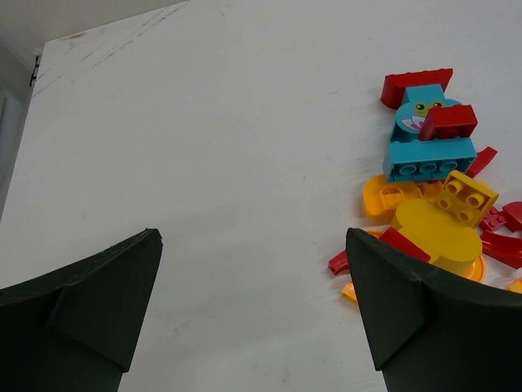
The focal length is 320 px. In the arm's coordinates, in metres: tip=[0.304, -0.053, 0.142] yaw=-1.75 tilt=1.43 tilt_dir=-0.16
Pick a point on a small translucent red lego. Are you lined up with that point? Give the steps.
Small translucent red lego: pixel (452, 122)
Going straight down, the gripper lands at: (284, 302)
Error right in the image: about 0.141 m
Error up in the image: about 0.111 m
Image right, in the arm's axes = (cos(yaw), sin(yaw)) = (cos(-1.75), sin(-1.75)) = (-0.178, -0.984)
Image up, in the arm's axes = (-sin(yaw), cos(yaw)) = (0.984, -0.178)
Move = error right * image right + error up * image up = 0.141 * (-0.178, -0.984) + 0.111 * (0.984, -0.178) = (0.084, -0.159) m
Goal = tip + move = (0.304, -0.053) + (0.084, -0.159) = (0.388, -0.212) m
Length of the move = sqrt(0.084^2 + (-0.159)^2) = 0.180 m
Lined up (within 0.02 m)? 0.180 >= 0.02, so no
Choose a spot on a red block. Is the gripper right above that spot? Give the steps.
Red block: pixel (392, 237)
Going straight down, the gripper lands at: (284, 302)
Error right in the image: about 0.080 m
Error up in the image: about 0.024 m
Image right, in the arm's axes = (cos(yaw), sin(yaw)) = (cos(-1.75), sin(-1.75)) = (-0.178, -0.984)
Image up, in the arm's axes = (-sin(yaw), cos(yaw)) = (0.984, -0.178)
Move = error right * image right + error up * image up = 0.080 * (-0.178, -0.984) + 0.024 * (0.984, -0.178) = (0.009, -0.083) m
Goal = tip + move = (0.304, -0.053) + (0.009, -0.083) = (0.313, -0.136) m
Length of the move = sqrt(0.009^2 + (-0.083)^2) = 0.083 m
Lined up (within 0.02 m)? 0.083 >= 0.02, so no
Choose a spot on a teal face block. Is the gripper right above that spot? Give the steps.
Teal face block: pixel (418, 161)
Going straight down, the gripper lands at: (284, 302)
Error right in the image: about 0.115 m
Error up in the image: about 0.090 m
Image right, in the arm's axes = (cos(yaw), sin(yaw)) = (cos(-1.75), sin(-1.75)) = (-0.178, -0.984)
Image up, in the arm's axes = (-sin(yaw), cos(yaw)) = (0.984, -0.178)
Move = error right * image right + error up * image up = 0.115 * (-0.178, -0.984) + 0.090 * (0.984, -0.178) = (0.068, -0.129) m
Goal = tip + move = (0.304, -0.053) + (0.068, -0.129) = (0.372, -0.182) m
Length of the move = sqrt(0.068^2 + (-0.129)^2) = 0.146 m
Lined up (within 0.02 m)? 0.146 >= 0.02, so no
